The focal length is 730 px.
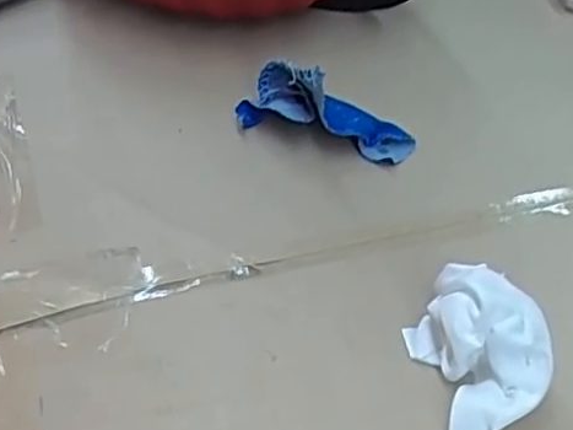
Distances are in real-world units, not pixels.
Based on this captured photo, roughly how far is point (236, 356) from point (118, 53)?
23.6 cm

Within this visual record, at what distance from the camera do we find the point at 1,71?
416mm

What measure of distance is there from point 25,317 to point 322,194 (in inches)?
6.15

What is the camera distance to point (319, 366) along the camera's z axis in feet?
1.01

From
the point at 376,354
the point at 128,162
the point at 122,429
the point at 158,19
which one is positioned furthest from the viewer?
the point at 158,19

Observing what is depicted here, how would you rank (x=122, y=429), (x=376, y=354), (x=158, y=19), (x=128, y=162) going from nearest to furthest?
1. (x=122, y=429)
2. (x=376, y=354)
3. (x=128, y=162)
4. (x=158, y=19)

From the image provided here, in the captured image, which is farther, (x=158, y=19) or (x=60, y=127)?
(x=158, y=19)

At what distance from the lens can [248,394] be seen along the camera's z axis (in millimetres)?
294

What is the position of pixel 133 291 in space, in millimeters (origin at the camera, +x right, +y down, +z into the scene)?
(-69, 35, 323)

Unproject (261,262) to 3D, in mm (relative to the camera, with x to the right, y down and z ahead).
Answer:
(-12, 22, 340)

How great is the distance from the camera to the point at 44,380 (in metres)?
0.30

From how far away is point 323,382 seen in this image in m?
0.30

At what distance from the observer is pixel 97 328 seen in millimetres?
312

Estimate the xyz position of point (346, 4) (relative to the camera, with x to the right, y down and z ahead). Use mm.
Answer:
(38, -139, 501)

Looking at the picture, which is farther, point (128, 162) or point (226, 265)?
point (128, 162)

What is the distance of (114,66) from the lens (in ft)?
1.46

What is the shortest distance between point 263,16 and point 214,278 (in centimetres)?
20.0

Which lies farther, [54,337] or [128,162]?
[128,162]

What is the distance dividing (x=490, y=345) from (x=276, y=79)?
0.603ft

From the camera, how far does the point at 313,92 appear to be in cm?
38.1

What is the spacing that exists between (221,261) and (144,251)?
0.04 metres

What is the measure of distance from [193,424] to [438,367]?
102 millimetres

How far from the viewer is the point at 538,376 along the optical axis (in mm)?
284
